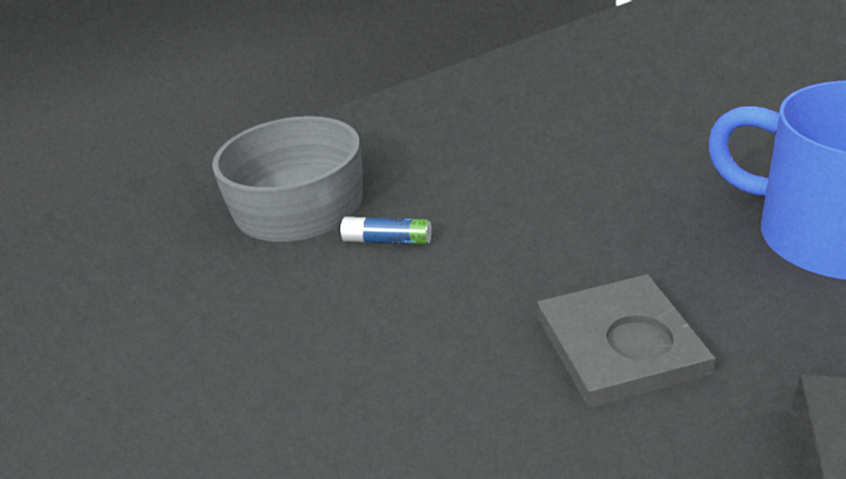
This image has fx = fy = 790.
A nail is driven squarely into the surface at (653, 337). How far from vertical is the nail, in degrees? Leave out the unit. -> 0
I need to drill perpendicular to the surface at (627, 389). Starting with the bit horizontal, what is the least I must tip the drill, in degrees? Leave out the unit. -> 0
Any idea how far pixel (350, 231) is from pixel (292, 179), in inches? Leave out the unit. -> 3
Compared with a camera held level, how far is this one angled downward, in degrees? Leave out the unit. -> 35
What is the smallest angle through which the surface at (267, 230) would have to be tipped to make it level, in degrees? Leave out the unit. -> 82
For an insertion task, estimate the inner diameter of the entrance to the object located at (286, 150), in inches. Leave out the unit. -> 3
